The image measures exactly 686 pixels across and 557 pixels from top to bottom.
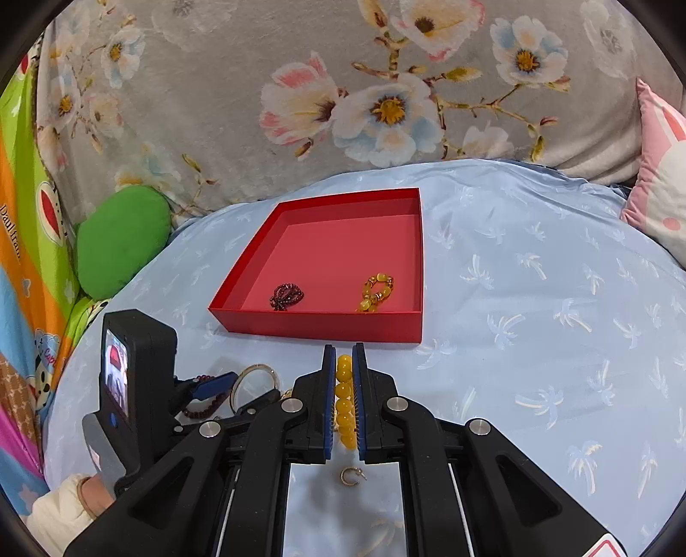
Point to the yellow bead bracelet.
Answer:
(344, 405)

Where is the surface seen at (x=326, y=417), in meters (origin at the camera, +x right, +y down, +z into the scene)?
(-0.006, 0.039, 0.073)

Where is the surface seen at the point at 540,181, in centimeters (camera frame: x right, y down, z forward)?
(39.1, -21.3, 39.3)

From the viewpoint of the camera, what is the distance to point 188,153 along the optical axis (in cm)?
49.9

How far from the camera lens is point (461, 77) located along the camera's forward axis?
336 millimetres

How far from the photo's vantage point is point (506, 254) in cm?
30.5

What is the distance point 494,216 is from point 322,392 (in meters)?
0.390

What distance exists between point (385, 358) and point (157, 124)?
2.234 ft

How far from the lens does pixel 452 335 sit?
0.801 ft

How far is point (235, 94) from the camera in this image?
0.393 m

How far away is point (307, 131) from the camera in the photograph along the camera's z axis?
0.478 m

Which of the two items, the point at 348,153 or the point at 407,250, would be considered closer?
the point at 407,250

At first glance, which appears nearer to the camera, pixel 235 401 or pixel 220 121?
pixel 235 401

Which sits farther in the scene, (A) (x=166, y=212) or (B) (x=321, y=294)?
(A) (x=166, y=212)

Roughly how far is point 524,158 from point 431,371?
0.529 m

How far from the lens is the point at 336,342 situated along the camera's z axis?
26.8cm

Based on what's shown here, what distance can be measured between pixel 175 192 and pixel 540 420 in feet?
2.846

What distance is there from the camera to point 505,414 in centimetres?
17.4
